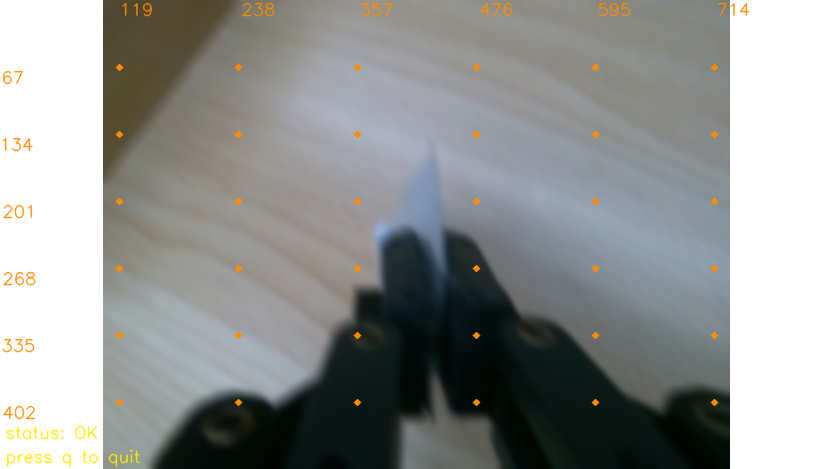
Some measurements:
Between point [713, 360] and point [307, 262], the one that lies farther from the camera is point [307, 262].
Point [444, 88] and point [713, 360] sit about 125 mm from each other.
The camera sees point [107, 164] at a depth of 179 mm.
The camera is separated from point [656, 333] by 130 mm.
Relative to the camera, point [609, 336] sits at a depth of 131 mm.
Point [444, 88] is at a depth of 167 mm.
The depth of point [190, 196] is 171 mm.
